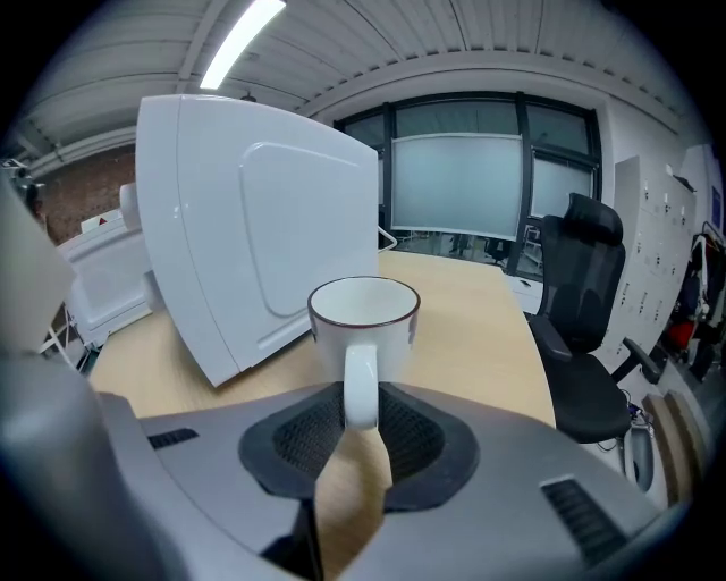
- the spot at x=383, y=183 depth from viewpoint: 213 centimeters
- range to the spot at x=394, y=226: 240 centimeters
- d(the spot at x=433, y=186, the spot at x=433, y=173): 18 centimeters
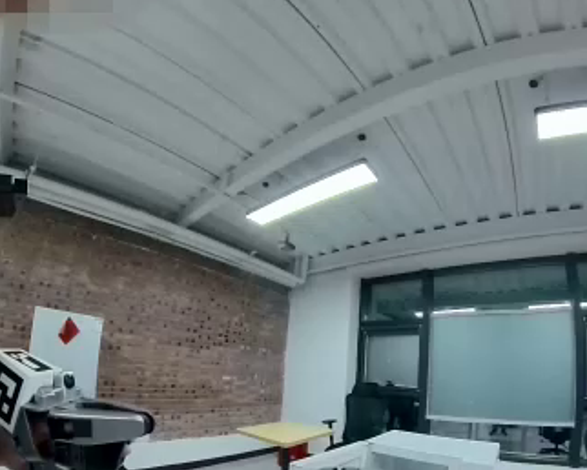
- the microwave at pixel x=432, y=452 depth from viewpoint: 62 centimeters
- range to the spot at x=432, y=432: 237 centimeters
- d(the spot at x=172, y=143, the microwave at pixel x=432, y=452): 266 centimeters
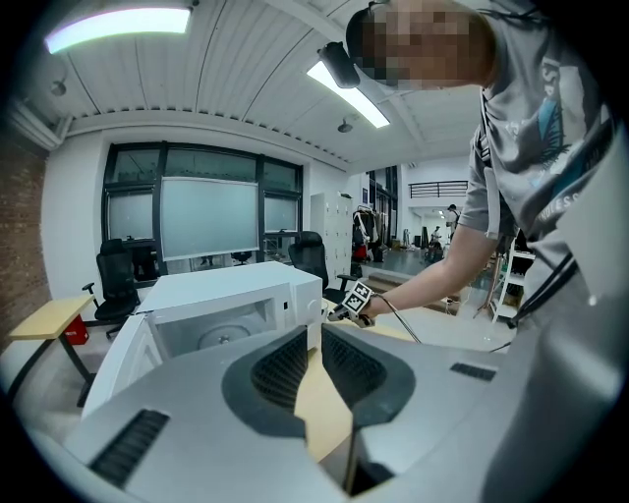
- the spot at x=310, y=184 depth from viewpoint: 295 centimeters
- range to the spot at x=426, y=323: 173 centimeters
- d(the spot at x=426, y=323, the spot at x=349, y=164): 362 centimeters
